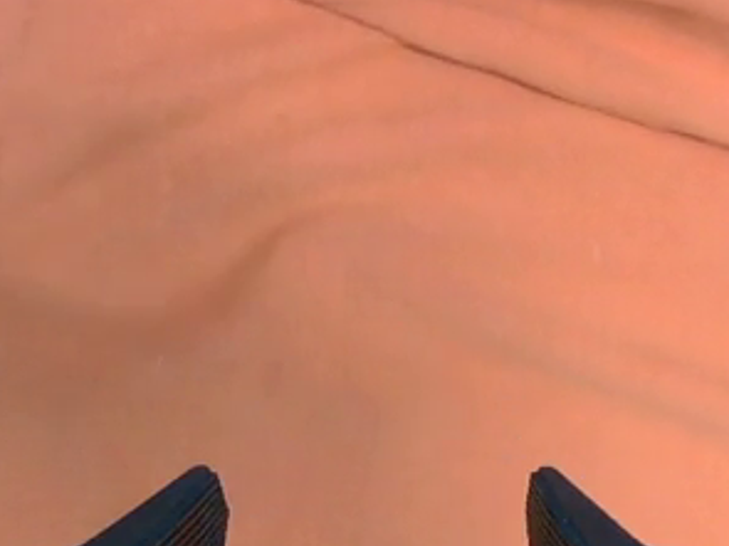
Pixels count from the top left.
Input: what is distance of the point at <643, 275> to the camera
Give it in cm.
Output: About 26.0cm from the camera.
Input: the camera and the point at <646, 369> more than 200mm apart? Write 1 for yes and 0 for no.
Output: 1
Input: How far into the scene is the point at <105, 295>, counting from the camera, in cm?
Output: Estimated at 21.8cm.
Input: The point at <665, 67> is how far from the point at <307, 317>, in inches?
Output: It comes to 4.5in.
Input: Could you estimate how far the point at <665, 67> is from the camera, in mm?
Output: I'd say 257mm.
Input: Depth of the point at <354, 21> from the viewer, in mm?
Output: 232mm or so.
